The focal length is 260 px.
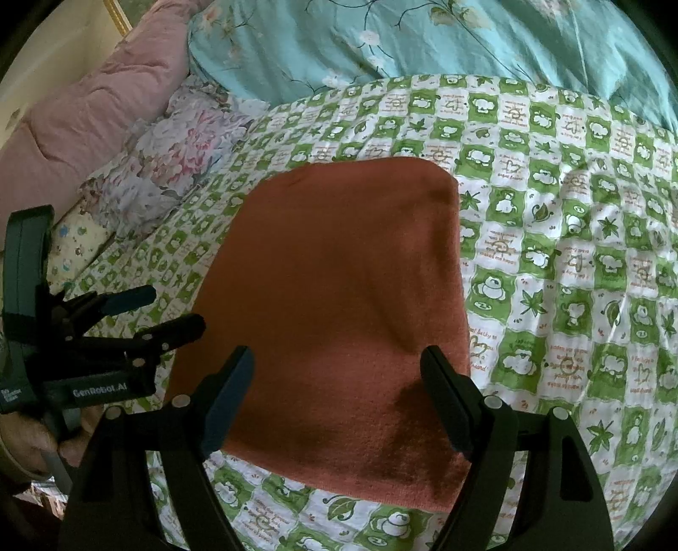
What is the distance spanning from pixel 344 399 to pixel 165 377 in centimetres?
21.8

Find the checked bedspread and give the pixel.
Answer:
(571, 254)

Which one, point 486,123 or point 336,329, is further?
point 486,123

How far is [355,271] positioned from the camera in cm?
17.2

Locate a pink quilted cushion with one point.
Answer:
[85,114]

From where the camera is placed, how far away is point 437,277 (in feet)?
0.50

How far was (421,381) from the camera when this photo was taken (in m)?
0.13

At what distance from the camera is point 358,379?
14.0 cm

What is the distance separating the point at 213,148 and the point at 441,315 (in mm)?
524

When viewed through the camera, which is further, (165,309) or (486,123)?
(165,309)

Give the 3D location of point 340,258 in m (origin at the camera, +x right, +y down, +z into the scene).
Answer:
(0.003, -0.015, 0.183)

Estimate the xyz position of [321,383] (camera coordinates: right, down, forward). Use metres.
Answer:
(-0.009, 0.062, 0.146)

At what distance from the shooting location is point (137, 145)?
392 mm

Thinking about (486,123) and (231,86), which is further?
(231,86)

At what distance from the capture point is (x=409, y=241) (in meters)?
0.17

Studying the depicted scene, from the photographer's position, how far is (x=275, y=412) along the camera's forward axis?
147 millimetres

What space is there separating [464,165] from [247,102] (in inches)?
19.46

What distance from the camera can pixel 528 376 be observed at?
13.8 centimetres

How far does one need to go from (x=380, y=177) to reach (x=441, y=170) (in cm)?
5.7
